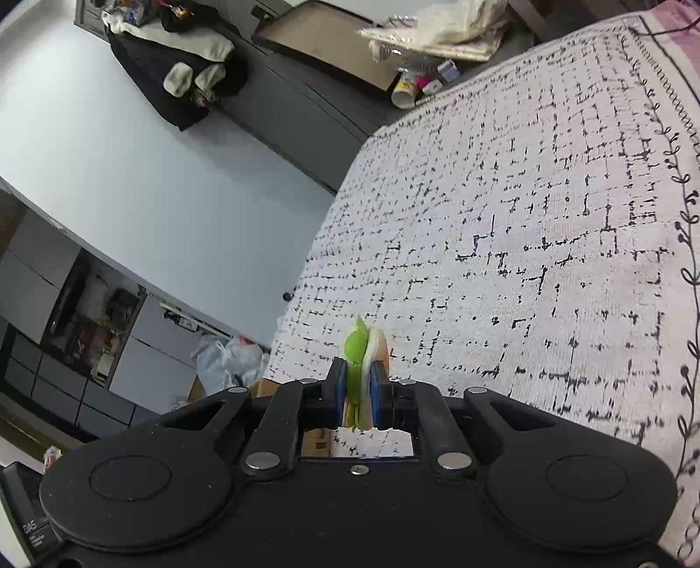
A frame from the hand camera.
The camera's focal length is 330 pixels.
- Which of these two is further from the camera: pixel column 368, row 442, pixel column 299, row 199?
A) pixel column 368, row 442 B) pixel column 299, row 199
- B)
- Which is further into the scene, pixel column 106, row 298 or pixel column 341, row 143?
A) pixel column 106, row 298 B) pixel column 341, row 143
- A)
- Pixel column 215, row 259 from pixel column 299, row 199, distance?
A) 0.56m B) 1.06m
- A)
